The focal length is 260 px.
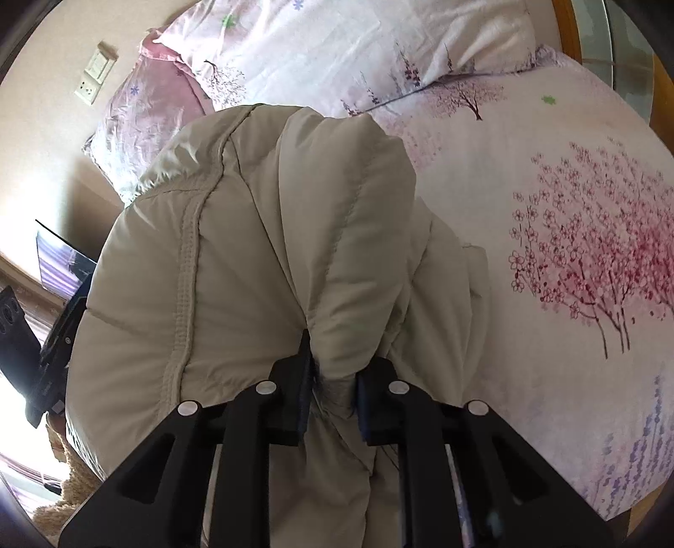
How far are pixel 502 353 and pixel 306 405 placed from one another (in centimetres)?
12.3

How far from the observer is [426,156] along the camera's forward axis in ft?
0.758

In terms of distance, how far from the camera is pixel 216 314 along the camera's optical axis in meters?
0.128

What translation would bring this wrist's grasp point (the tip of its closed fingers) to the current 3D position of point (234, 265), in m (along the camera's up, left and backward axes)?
(0.041, 0.055, -0.002)

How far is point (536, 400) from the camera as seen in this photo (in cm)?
10.6

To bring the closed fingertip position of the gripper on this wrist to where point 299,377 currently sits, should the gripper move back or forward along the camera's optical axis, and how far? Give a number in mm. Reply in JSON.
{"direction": "back", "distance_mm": 43}

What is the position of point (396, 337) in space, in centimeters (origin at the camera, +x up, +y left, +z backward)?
(-2.8, -2.7, -11.2)

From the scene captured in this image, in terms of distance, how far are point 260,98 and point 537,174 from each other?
0.366 meters

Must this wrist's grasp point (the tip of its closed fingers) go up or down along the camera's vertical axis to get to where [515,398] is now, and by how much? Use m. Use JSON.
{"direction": "down", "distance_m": 0.037}

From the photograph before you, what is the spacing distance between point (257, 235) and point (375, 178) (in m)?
0.072

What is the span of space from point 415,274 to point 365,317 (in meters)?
0.042

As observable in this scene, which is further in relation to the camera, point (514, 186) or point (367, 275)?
point (514, 186)

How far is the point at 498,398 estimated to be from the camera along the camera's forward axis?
12.0cm

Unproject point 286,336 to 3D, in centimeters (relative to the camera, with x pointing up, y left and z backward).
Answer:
(-3.0, 2.4, -12.5)

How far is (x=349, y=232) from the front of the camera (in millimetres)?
92

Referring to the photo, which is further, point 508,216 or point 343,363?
point 508,216

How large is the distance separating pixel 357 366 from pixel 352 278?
3.2cm

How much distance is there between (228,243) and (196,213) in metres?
0.033

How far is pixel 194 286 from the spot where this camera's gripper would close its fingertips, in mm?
85

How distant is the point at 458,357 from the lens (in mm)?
110

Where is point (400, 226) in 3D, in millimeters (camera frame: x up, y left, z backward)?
(18, -24, -95)

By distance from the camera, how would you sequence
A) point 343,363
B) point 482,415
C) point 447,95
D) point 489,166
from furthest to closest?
point 447,95, point 489,166, point 343,363, point 482,415

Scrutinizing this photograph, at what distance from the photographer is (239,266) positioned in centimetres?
13.1

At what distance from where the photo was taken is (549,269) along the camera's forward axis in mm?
132

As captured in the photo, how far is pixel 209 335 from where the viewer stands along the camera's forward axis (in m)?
0.126

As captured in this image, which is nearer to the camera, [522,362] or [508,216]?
[522,362]

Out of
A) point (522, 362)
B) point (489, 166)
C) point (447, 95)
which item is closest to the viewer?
point (522, 362)
